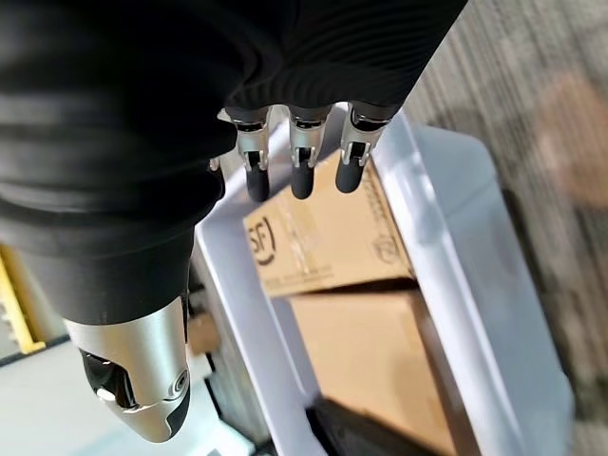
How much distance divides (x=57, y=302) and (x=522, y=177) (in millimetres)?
636

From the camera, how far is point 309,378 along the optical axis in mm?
566

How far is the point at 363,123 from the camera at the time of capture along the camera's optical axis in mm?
123

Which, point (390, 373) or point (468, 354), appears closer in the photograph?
point (468, 354)

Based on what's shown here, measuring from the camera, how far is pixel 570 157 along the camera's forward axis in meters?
0.456

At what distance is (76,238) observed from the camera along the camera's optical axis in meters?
0.052

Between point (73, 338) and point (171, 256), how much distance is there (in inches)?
1.22

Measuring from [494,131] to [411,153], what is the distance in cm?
41.6

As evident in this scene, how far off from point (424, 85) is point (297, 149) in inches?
20.00

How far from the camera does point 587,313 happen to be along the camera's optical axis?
0.513m

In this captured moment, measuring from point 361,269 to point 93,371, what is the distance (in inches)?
9.79

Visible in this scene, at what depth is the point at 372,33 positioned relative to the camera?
6.8cm

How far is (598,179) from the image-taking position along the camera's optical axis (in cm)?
44.5

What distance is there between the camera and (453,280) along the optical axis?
20.7 cm

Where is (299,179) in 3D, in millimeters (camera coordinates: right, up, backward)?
(6, 37, -171)

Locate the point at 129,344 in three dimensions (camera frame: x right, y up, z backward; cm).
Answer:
(-3.8, -2.4, -7.1)

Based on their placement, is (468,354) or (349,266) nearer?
(468,354)

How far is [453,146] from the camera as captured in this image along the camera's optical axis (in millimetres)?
320

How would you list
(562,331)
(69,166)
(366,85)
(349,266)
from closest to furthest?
(69,166), (366,85), (349,266), (562,331)

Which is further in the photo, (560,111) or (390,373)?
(560,111)

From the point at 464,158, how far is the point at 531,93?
257 mm

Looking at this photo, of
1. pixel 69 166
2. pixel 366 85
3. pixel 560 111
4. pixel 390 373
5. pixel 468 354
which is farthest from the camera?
pixel 560 111

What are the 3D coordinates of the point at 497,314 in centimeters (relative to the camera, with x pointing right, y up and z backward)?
(20.2, -7.0, -29.2)
